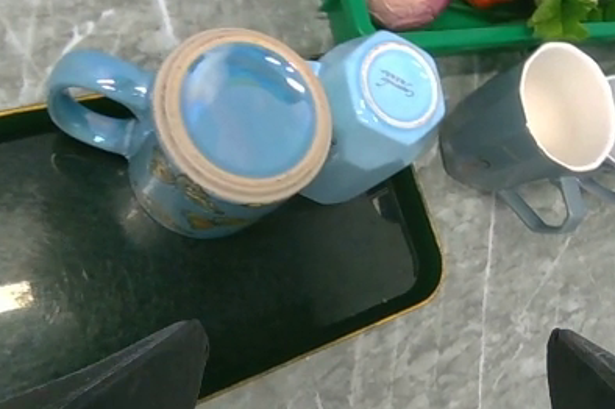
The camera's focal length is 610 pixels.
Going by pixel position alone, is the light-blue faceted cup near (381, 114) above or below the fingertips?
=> The light-blue faceted cup near (381, 114) appears above the fingertips in the photo.
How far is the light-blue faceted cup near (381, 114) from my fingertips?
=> It's 19.3cm.
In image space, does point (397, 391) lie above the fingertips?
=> No.
